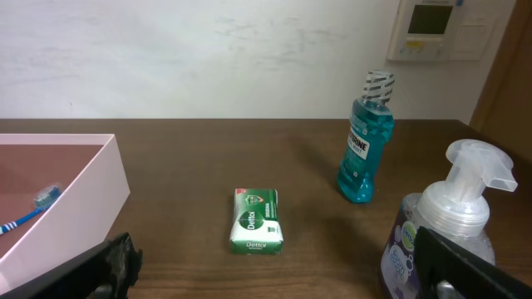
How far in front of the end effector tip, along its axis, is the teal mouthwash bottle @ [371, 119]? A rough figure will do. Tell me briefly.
Something like 10 inches.
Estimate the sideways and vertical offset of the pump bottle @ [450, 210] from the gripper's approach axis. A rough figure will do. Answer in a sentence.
Shift 5 inches right and 2 inches down.
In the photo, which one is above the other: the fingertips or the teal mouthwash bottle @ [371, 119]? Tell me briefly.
In the photo, the teal mouthwash bottle @ [371, 119] is above the fingertips.
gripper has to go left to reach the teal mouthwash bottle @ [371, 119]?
No
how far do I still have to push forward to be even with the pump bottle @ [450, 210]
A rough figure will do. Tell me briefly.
3 inches.
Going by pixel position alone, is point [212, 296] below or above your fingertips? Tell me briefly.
Point [212, 296] appears below the fingertips in the image.
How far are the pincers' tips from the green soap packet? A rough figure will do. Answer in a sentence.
It measures 8 inches.
